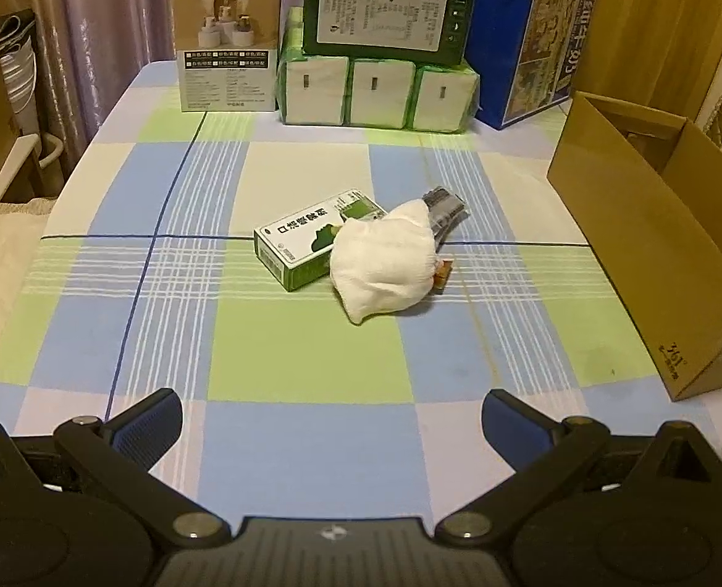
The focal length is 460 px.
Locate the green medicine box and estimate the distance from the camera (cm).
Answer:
(306,244), 38.2 cm

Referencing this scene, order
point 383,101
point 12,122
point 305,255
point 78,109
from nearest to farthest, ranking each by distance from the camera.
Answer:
point 305,255, point 383,101, point 12,122, point 78,109

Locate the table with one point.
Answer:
[321,359]

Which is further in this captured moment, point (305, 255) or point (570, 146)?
point (570, 146)

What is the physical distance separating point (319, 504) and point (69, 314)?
0.842 ft

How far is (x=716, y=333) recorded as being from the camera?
29.3cm

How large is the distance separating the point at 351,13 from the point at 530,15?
0.241 m

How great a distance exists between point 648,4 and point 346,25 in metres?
0.682

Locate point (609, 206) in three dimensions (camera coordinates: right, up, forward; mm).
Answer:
(265, 90, 432)

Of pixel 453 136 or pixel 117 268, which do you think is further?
pixel 453 136

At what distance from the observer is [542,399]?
340 millimetres

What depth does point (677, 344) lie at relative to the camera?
0.341 metres

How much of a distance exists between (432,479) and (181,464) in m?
0.165

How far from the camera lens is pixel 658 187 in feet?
1.158

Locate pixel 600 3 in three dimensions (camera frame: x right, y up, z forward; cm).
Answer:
(46.4, 54.1, 66.1)

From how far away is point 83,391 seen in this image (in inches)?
11.50

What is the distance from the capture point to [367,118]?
57.2 centimetres

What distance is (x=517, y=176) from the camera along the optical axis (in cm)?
55.2

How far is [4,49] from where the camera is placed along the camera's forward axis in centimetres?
90.0
